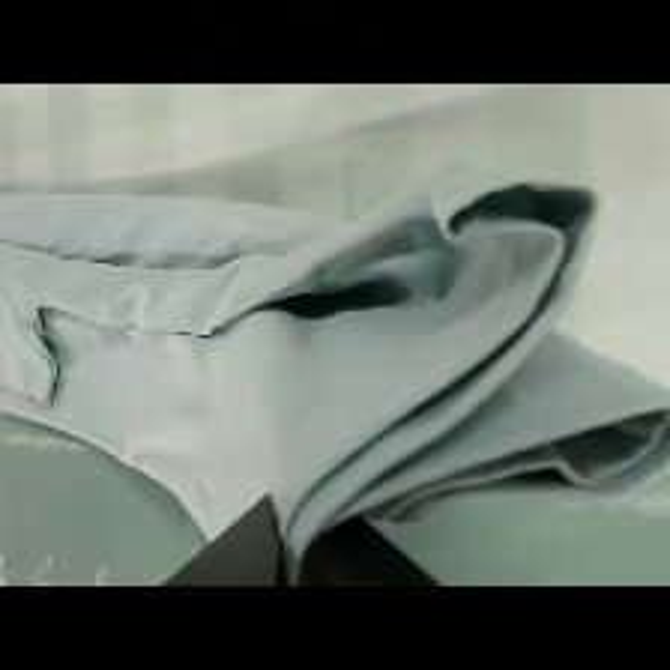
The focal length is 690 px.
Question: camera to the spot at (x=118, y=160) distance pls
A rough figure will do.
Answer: 0.46 meters

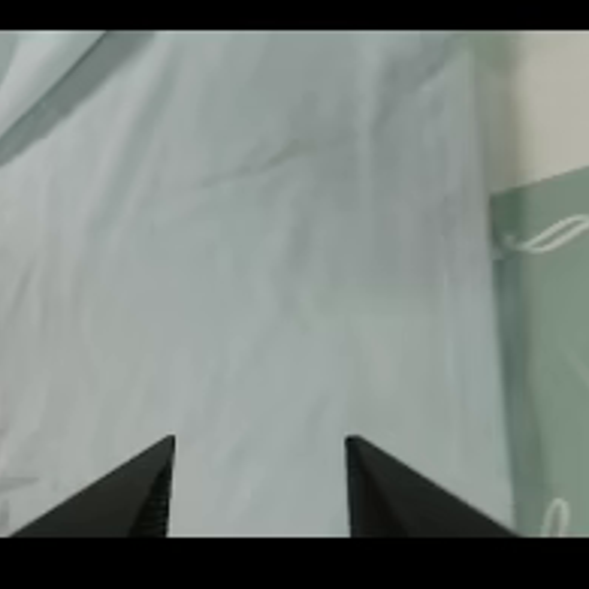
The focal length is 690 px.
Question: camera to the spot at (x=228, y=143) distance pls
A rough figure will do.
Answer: 0.33 meters

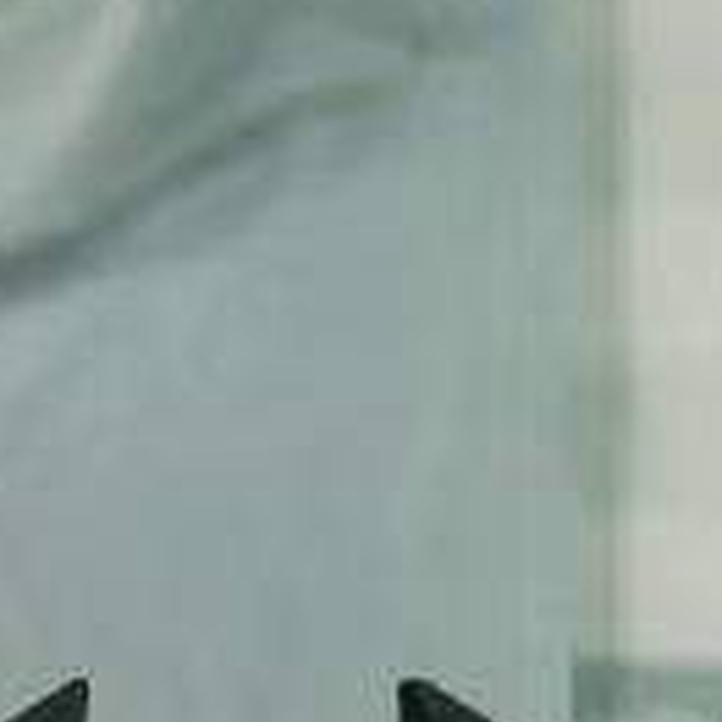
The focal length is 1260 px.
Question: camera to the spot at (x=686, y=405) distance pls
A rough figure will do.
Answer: 0.33 meters

